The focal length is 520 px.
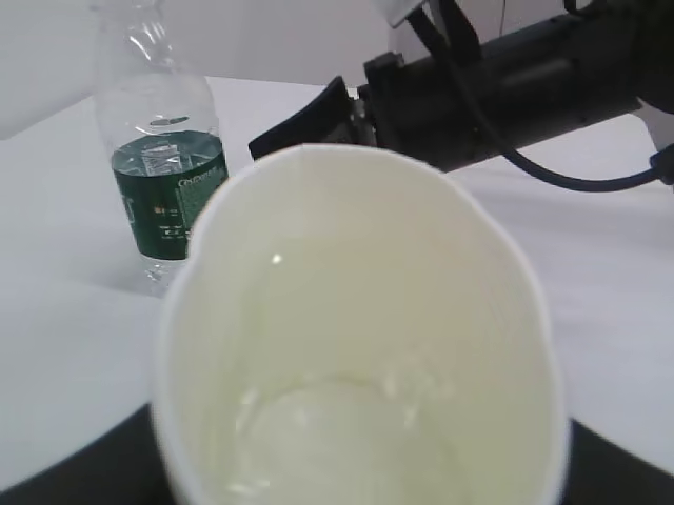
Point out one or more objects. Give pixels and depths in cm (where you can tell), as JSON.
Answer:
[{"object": "little water", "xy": [337, 431]}, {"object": "paper cup", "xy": [358, 348]}, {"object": "bottle", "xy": [159, 158], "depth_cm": 24.7}]

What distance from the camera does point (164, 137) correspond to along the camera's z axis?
0.798 feet

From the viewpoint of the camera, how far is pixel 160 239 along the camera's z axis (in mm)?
273

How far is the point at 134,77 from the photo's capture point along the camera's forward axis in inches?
9.12

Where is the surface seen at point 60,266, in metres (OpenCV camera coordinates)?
(-0.173, 0.020, 0.328)

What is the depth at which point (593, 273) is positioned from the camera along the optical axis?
12.51 inches

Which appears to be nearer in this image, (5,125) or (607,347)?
(607,347)

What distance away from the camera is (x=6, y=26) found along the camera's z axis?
0.49m

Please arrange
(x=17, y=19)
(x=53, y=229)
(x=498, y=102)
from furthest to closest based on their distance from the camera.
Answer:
(x=17, y=19) > (x=53, y=229) > (x=498, y=102)

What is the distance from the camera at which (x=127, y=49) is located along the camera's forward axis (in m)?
0.23

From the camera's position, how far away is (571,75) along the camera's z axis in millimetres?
223

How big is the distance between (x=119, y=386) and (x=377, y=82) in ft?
0.62

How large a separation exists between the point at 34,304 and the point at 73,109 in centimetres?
32.8

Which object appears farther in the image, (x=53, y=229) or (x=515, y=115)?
(x=53, y=229)

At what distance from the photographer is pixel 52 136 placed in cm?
49.7

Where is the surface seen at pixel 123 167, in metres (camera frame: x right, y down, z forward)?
(-0.103, -0.033, 0.251)

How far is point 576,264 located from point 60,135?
0.46 meters

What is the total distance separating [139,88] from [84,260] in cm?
14.9
